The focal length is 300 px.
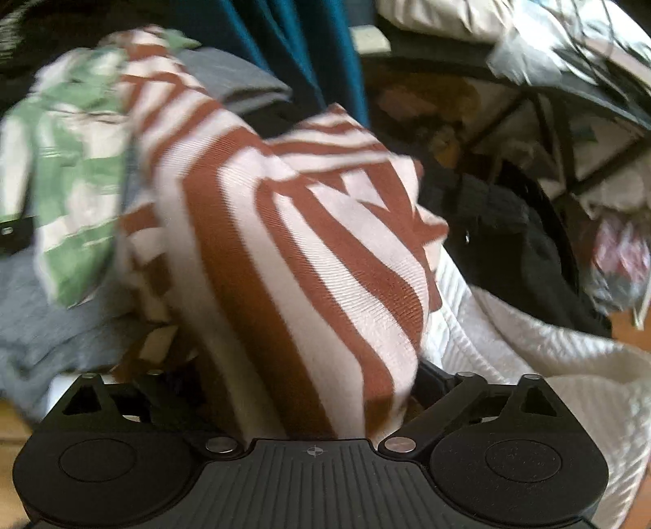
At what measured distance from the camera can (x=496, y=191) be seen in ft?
0.702

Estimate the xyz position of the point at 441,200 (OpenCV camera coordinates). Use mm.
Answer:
(106, -68, 223)

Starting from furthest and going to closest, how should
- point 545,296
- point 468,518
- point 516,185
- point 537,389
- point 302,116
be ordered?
point 302,116 > point 516,185 > point 545,296 > point 537,389 > point 468,518

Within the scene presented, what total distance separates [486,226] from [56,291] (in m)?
0.286

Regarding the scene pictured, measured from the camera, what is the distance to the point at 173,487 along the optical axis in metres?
0.041

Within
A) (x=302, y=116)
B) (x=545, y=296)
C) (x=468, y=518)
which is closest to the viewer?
(x=468, y=518)

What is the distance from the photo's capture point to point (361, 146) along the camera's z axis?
0.635 feet

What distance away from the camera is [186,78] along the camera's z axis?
0.508 feet

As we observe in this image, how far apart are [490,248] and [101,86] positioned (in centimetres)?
29.1

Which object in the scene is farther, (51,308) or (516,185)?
(516,185)

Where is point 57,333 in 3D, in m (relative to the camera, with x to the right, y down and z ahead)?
(-0.170, 0.032, 0.154)

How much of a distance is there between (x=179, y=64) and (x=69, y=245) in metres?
0.148

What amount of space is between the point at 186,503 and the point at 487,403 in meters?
0.079

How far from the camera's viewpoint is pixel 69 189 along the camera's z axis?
14.6 centimetres

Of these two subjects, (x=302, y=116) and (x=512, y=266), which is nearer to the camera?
(x=512, y=266)

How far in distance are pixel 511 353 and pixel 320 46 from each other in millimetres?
364

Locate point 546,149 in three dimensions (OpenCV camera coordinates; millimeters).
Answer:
(732, -420, 662)

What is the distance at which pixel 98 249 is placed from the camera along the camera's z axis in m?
0.161

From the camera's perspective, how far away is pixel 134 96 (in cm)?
14.9

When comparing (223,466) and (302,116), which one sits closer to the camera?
(223,466)

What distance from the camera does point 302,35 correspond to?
26.4 cm

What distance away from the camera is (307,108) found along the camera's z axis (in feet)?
1.151
